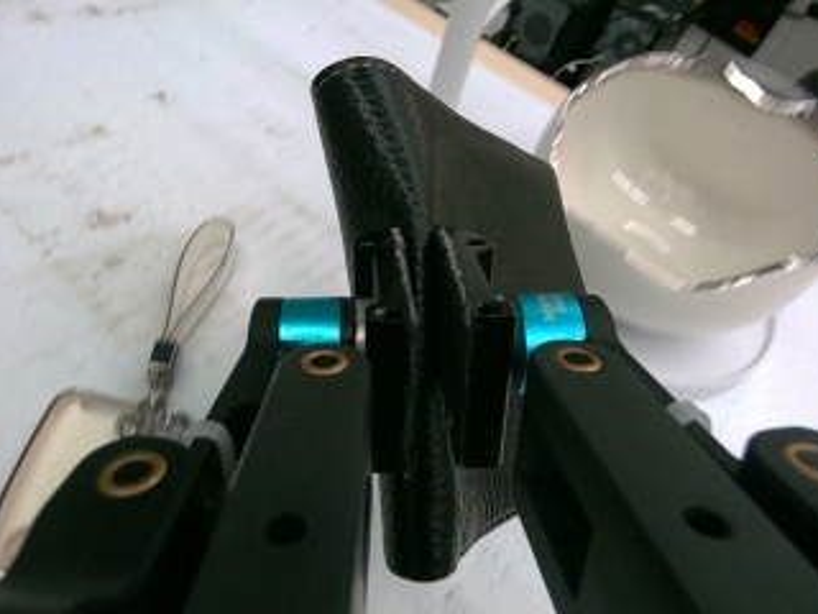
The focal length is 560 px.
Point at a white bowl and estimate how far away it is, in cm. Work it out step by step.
Position in the image: (714, 190)
Edges: (661, 55), (754, 320)
Apparent size = √((754 - 661)² + (320 - 55)²) = 281 px
True size ≈ 13.4 cm
Depth = focal length · true size / apparent size = 560 · 13.4 / 281 = 26.7 cm
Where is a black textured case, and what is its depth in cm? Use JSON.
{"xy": [423, 172], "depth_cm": 13.0}
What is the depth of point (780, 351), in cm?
31.0
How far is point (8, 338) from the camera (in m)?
0.227
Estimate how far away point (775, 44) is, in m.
1.462
